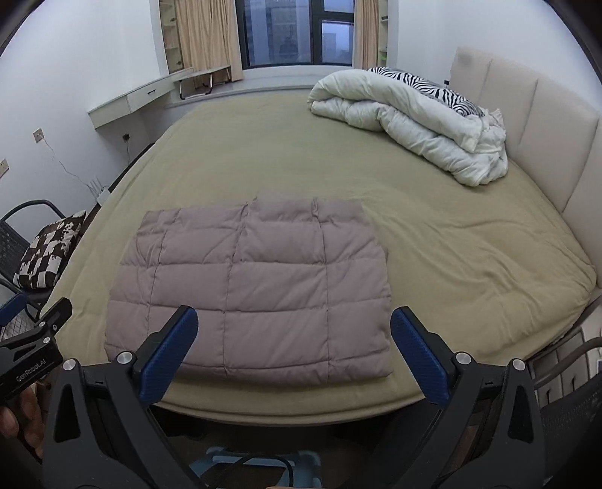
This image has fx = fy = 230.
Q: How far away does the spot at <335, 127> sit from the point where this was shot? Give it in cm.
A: About 91.0 cm.
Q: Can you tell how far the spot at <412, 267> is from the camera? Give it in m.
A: About 0.387 m.
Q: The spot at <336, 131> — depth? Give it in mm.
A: About 871 mm.
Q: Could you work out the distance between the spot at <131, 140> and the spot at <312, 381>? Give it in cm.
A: About 275.9 cm.
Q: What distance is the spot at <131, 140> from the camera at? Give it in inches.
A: About 73.4 in.
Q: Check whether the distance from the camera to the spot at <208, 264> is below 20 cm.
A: No.
